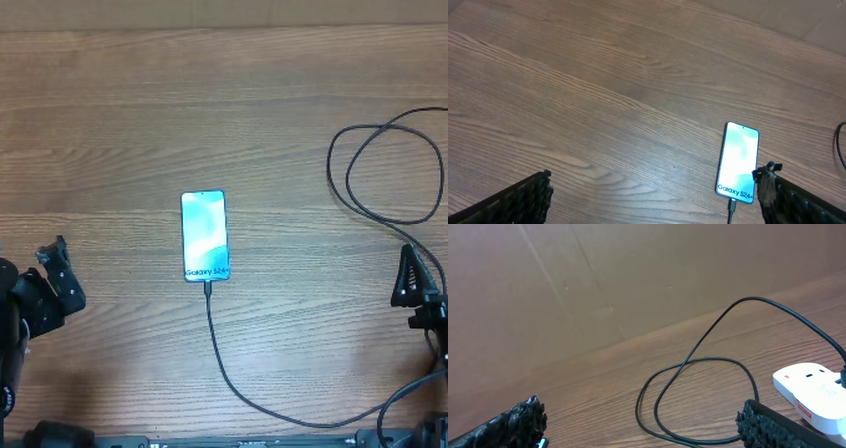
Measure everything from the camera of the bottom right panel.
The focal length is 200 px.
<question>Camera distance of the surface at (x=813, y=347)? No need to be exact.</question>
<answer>Approximately 34 cm</answer>
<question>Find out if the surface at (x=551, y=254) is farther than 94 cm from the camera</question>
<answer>No</answer>
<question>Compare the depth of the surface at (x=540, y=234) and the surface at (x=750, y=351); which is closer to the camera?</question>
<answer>The surface at (x=750, y=351)</answer>
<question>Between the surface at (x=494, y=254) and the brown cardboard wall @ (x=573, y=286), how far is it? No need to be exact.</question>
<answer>Approximately 24 cm</answer>
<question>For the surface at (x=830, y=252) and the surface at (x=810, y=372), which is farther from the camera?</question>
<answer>The surface at (x=830, y=252)</answer>
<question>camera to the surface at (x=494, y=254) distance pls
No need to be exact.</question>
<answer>Approximately 59 cm</answer>
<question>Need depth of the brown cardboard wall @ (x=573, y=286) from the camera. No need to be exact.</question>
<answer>Approximately 61 cm</answer>
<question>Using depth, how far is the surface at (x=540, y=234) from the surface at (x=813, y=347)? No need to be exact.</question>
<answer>Approximately 69 cm</answer>
